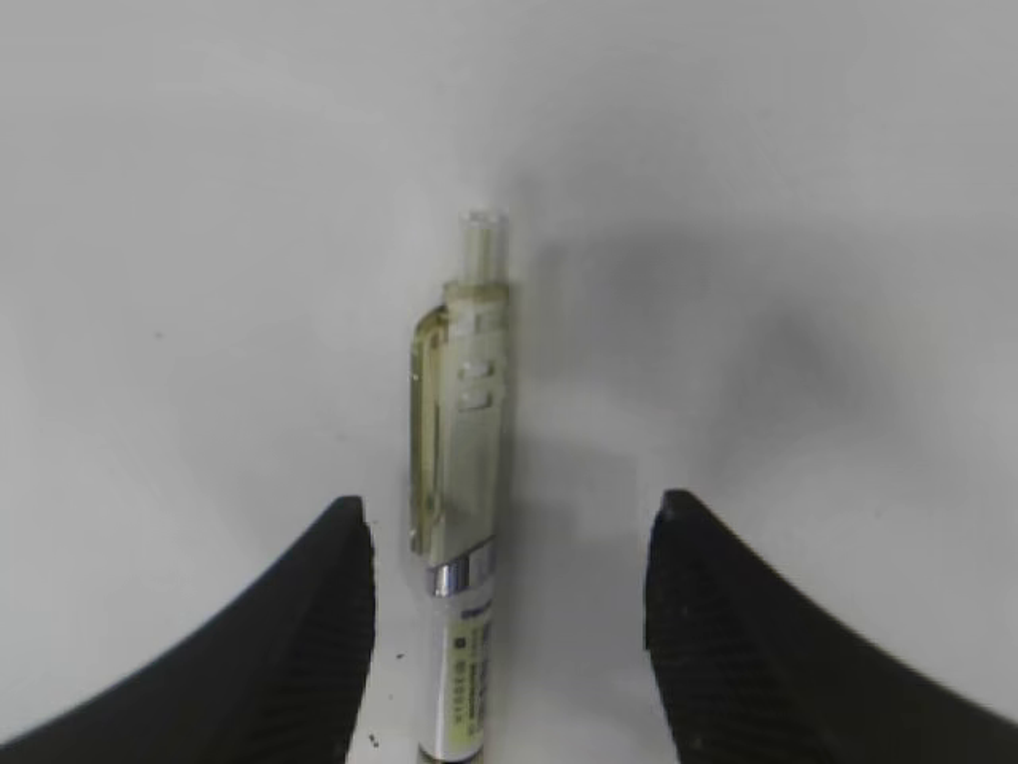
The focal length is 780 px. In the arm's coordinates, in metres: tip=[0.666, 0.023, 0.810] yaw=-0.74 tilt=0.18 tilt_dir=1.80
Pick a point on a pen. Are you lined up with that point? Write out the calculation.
Pen: at (460, 524)
Going straight down, the gripper lands at: (515, 470)
Offset right in the image ≈ -0.008 m
Offset up in the image ≈ -0.006 m
Image right, in the arm's axes = (cos(yaw), sin(yaw)) = (cos(-0.74), sin(-0.74)) = (0.738, -0.674)
Image up, in the arm's axes = (-sin(yaw), cos(yaw)) = (0.674, 0.738)
Move = offset right × image right + offset up × image up = -0.008 × (0.738, -0.674) + (-0.006) × (0.674, 0.738) = (-0.010, 0.001) m
Goal = tip + move = (0.666, 0.023) + (-0.010, 0.001) = (0.656, 0.024) m
Distance to move = √((-0.010)² + 0.001²) = 0.010 m
Lined up (within 0.02 m)? 0.010 < 0.02, so yes
